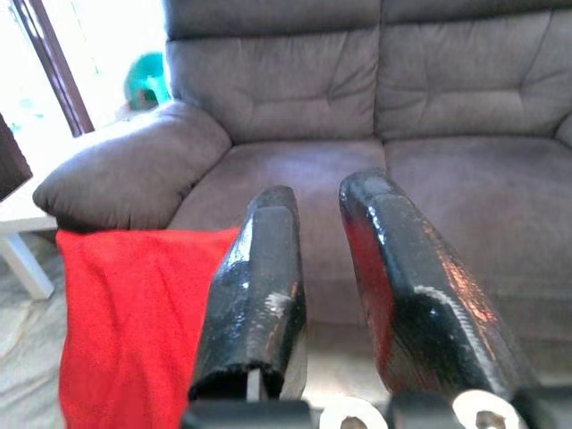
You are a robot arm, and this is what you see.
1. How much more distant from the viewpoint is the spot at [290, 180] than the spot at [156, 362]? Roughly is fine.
0.22m
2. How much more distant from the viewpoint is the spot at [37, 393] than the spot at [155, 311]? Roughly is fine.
0.31m
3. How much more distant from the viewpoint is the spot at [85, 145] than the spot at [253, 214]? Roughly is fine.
0.80m
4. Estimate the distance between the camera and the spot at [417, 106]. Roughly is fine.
1.03m
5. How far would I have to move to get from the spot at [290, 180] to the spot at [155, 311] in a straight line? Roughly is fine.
0.41m
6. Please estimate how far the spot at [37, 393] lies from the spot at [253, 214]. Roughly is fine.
1.21m
